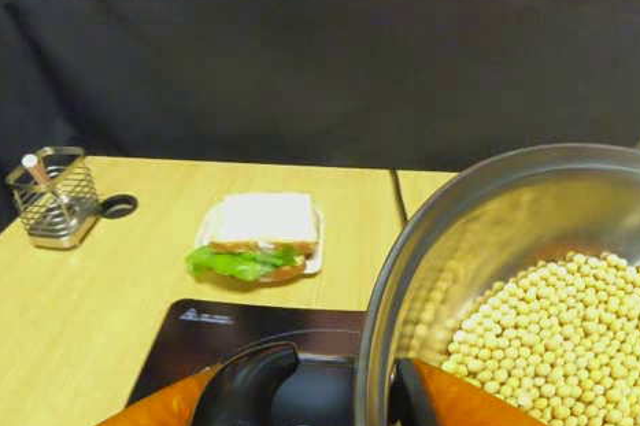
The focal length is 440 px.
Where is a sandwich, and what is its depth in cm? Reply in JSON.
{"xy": [258, 247], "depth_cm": 43.1}
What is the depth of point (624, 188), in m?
0.18
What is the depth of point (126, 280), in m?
0.44
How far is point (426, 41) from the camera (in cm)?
56.4
